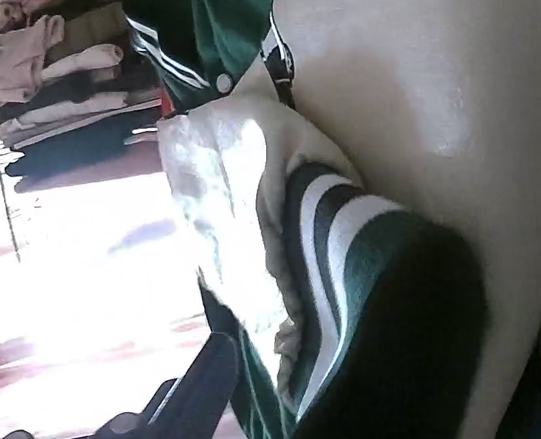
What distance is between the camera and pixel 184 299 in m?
2.087

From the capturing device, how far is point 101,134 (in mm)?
1698

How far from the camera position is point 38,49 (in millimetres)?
1522

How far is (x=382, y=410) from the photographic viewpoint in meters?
0.064

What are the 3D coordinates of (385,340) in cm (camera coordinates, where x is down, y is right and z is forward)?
(2.0, 1.8, 6.4)

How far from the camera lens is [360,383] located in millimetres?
64

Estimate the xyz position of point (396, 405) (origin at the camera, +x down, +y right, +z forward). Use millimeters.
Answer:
(33, 21, 64)

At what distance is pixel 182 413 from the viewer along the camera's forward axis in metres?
0.085

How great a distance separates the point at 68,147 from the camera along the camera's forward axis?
5.599 feet

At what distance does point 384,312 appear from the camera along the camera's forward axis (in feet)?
0.209

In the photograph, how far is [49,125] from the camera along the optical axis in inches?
65.71

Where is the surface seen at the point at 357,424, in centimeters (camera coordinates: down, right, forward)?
(3.6, 1.4, 6.5)
